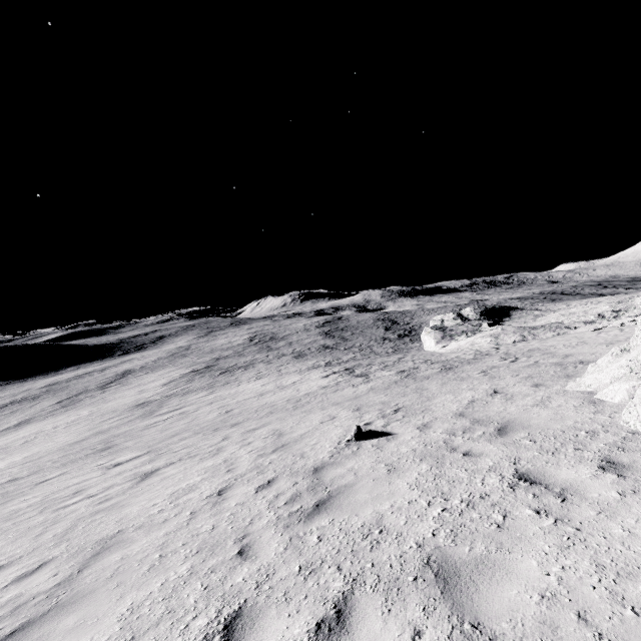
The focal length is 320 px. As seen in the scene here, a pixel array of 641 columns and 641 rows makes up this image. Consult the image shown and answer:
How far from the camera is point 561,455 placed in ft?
16.3

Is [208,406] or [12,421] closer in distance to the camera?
[208,406]

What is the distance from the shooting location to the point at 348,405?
13516mm

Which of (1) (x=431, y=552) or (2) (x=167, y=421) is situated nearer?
(1) (x=431, y=552)

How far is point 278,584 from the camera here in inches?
145

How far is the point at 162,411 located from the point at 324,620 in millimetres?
28159

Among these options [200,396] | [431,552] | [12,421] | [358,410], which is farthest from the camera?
[12,421]

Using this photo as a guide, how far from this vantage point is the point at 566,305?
63.7 meters

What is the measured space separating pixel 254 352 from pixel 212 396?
36057mm

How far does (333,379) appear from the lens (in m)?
25.1

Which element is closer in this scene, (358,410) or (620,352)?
(620,352)

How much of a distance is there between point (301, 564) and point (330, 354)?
48.3 meters

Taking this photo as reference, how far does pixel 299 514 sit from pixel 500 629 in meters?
3.33

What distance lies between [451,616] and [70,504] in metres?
10.2

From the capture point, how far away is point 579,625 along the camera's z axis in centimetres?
237

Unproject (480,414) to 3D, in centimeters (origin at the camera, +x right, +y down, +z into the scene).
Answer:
(407, 238, 816)

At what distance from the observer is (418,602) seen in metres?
2.95

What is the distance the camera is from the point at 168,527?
595cm

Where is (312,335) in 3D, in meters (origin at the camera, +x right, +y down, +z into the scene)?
(-1.81, 3.50, 77.31)

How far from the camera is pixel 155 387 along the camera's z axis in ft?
158

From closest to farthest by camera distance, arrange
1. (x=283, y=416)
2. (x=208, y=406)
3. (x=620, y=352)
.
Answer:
(x=620, y=352) → (x=283, y=416) → (x=208, y=406)

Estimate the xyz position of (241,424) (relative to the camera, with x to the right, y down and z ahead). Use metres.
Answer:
(-3.57, 4.71, 14.55)

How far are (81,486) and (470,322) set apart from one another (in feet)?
153
